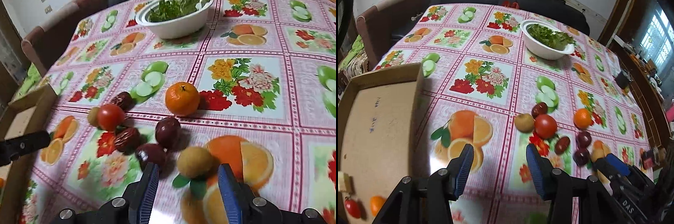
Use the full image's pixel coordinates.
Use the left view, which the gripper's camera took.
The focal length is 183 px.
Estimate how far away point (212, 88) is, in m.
0.209
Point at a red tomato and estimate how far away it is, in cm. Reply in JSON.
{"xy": [110, 117], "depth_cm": 18.8}
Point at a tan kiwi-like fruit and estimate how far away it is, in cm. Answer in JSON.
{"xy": [194, 161], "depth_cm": 13.8}
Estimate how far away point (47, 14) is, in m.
1.655
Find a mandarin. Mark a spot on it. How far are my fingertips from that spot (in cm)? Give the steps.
Where the fingertips would meet: pixel (188, 171), depth ~ 12.9 cm
Mandarin: pixel (181, 98), depth ~ 17.5 cm
Ahead = object depth - fingertip depth = 17.5 - 12.9 = 4.6 cm
Right of the fingertips ~ -0.6 cm
Down from the fingertips ~ -5.8 cm
Total distance = sqrt(ahead**2 + right**2 + down**2) = sqrt(4.6**2 + (-0.6)**2 + (-5.8)**2) = 7.4 cm
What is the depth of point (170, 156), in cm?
16.7
